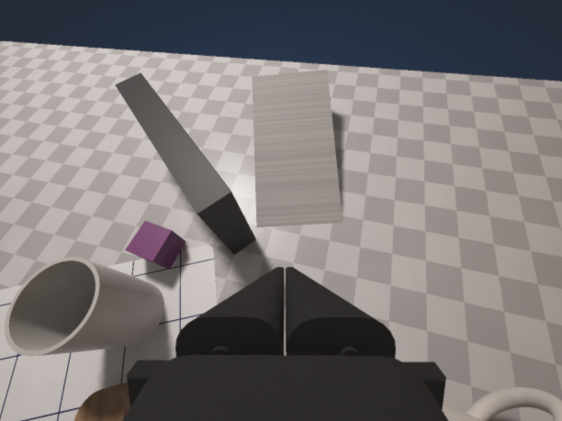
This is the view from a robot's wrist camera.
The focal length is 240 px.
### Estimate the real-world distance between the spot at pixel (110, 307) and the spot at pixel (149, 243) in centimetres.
7.4

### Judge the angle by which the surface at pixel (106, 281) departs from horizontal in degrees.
90

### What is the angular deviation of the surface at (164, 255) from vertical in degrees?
0

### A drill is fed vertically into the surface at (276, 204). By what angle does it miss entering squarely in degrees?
17

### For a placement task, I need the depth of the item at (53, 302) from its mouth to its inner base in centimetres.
8.6

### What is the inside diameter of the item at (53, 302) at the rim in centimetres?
5.5

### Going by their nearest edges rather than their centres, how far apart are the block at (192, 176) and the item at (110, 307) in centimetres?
7.6

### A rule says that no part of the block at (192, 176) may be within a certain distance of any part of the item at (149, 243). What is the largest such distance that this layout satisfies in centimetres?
3.4

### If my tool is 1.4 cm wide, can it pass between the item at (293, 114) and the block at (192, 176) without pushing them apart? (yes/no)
no

